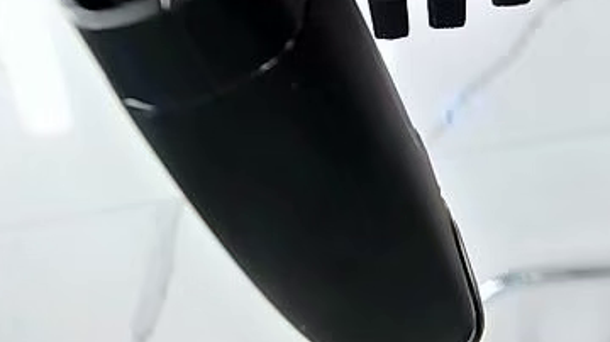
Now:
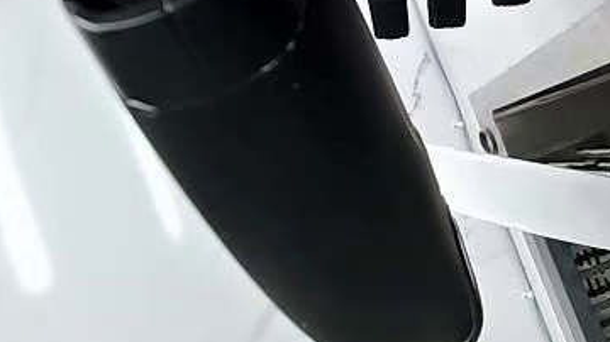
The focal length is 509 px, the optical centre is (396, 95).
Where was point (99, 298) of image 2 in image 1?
hidden
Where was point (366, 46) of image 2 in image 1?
on the gripper
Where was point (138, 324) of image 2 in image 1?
hidden
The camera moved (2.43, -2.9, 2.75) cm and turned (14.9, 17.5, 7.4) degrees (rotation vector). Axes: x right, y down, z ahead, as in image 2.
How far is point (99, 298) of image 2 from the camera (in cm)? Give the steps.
In image 1: hidden, so can't triangulate
Depth ≈ 55.2 cm
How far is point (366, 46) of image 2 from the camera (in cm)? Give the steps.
In image 1: it moves with the camera, so can't triangulate
Depth ≈ 6.6 cm
